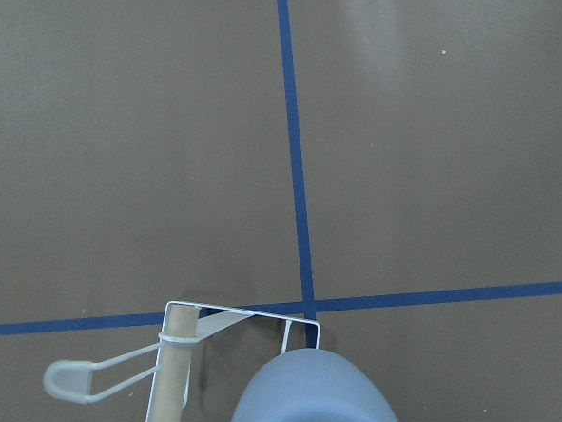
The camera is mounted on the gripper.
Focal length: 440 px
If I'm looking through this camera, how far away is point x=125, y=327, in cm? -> Approximately 38.4 centimetres
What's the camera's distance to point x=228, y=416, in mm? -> Approximately 362 millimetres
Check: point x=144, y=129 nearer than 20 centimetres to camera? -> No
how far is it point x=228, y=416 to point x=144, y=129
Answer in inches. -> Approximately 10.4 inches
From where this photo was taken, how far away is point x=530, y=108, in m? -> Approximately 0.372 metres
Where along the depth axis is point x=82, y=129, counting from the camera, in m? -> Approximately 0.419 metres
